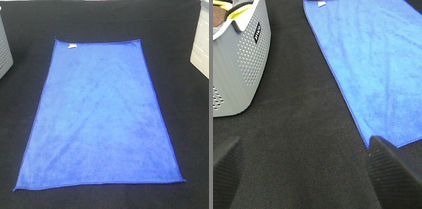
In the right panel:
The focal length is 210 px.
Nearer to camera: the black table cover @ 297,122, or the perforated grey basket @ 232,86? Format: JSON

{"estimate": "perforated grey basket"}

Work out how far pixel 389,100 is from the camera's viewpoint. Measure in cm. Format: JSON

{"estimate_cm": 45.8}

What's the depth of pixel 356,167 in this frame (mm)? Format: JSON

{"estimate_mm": 372}

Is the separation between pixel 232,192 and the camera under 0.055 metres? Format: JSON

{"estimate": false}

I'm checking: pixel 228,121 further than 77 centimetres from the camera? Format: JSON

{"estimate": false}

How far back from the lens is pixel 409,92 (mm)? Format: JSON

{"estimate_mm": 471}

